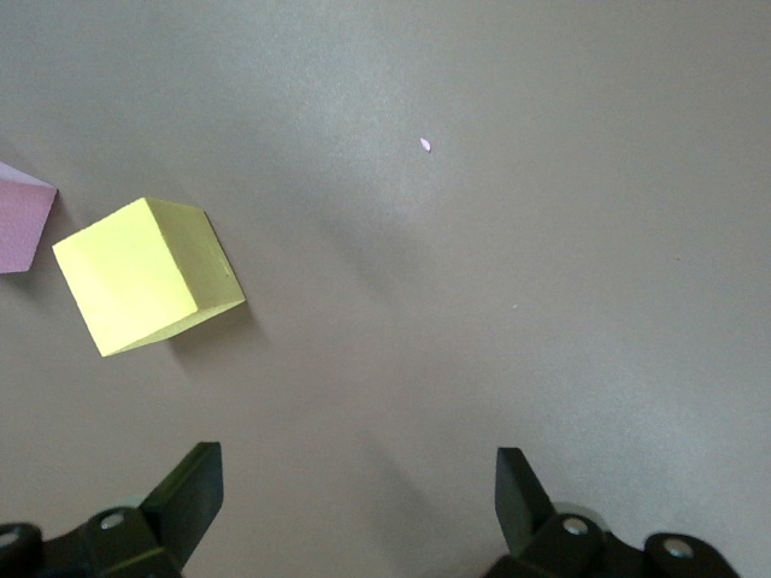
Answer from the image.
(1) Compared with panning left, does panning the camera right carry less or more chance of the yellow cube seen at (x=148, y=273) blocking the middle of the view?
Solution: less
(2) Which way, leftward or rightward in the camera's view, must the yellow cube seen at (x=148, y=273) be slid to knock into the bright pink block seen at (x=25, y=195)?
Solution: leftward
